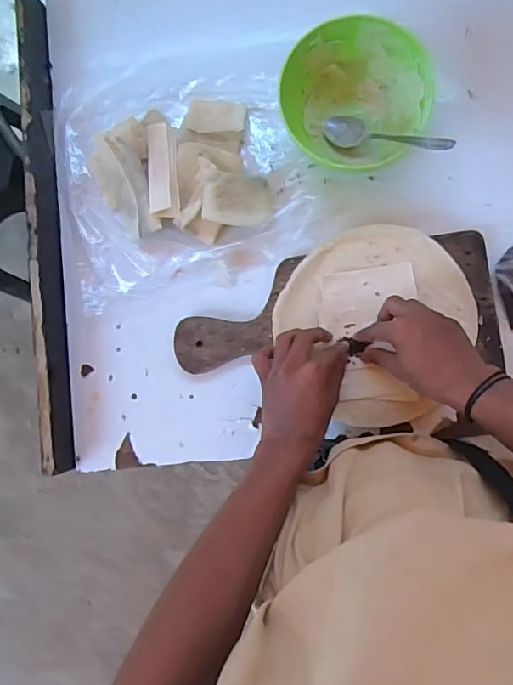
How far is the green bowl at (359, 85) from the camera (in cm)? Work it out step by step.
Opposite edges: (277, 92), (434, 92)
Real size ≈ 16.7 cm
Size in pixels = 434 − 277 = 157 px
Focal length ≈ 520 px
Depth = focal length × real size ÷ size in pixels = 520 × 16.7 ÷ 157 = 55.3 cm
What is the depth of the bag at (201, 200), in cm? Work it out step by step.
Opposite edges: (65, 195), (311, 195)
Real size ≈ 26.9 cm
Size in pixels = 311 − 65 = 246 px
Depth = focal length × real size ÷ size in pixels = 520 × 26.9 ÷ 246 = 56.9 cm
